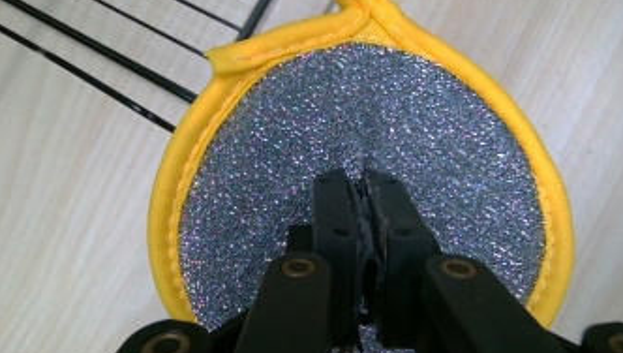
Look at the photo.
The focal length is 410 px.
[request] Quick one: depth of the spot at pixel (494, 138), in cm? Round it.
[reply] Looks like 11 centimetres.
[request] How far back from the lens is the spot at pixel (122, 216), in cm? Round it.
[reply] Estimated at 21 centimetres.
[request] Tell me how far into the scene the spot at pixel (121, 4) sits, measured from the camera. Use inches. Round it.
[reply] It's roughly 9 inches from the lens.
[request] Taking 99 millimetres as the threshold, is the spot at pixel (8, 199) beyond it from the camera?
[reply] yes
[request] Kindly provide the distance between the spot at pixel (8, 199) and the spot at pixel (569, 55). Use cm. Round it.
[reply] Looks like 30 centimetres.
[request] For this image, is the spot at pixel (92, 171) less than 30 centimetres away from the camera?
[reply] yes
